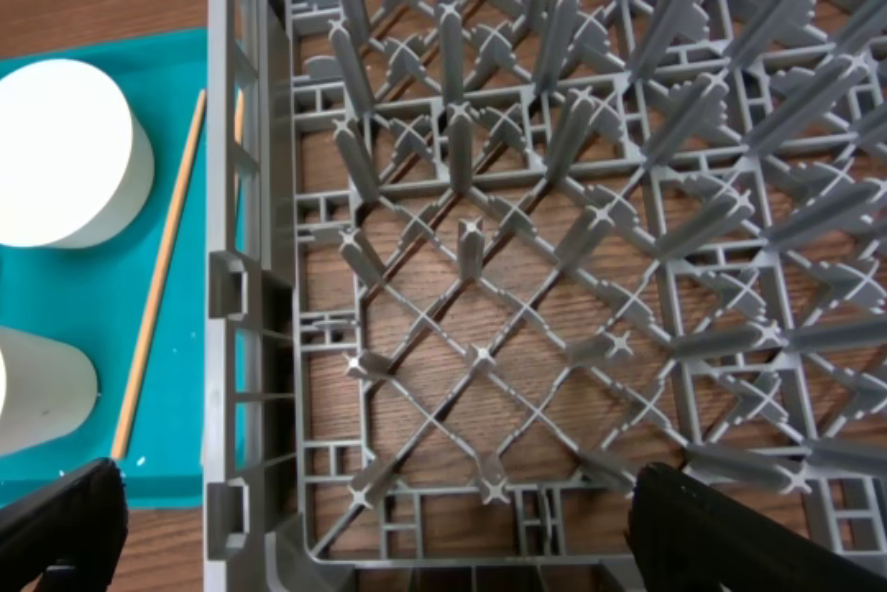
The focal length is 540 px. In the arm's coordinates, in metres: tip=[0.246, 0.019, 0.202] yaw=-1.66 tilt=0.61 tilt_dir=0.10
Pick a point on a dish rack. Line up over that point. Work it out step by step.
Dish rack: pixel (674, 124)
Going straight down, the gripper lands at: (425, 422)
Offset right in the image ≈ 0.120 m
Offset up in the image ≈ 0.140 m
Image right, in the arm's axes = (cos(yaw), sin(yaw)) = (cos(-1.66), sin(-1.66)) = (-0.089, -0.996)
Image up, in the arm's axes = (-sin(yaw), cos(yaw)) = (0.996, -0.089)
Move = offset right * image right + offset up * image up = 0.120 * (-0.089, -0.996) + 0.140 * (0.996, -0.089) = (0.129, -0.132) m
Goal = tip + move = (0.246, 0.019) + (0.129, -0.132) = (0.375, -0.113) m
Distance to move = sqrt(0.129^2 + (-0.132)^2) = 0.185 m
Already lined up (within 0.02 m)? 0.185 >= 0.02, so no
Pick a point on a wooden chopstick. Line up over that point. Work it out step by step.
Wooden chopstick: pixel (135, 383)
Going straight down, the gripper lands at: (425, 422)
Offset right in the image ≈ -0.179 m
Offset up in the image ≈ 0.018 m
Image right, in the arm's axes = (cos(yaw), sin(yaw)) = (cos(-1.66), sin(-1.66)) = (-0.089, -0.996)
Image up, in the arm's axes = (-sin(yaw), cos(yaw)) = (0.996, -0.089)
Move = offset right * image right + offset up * image up = -0.179 * (-0.089, -0.996) + 0.018 * (0.996, -0.089) = (0.034, 0.177) m
Goal = tip + move = (0.246, 0.019) + (0.034, 0.177) = (0.280, 0.196) m
Distance to move = sqrt(0.034^2 + 0.177^2) = 0.180 m
Already lined up (within 0.02 m)? 0.180 >= 0.02, so no
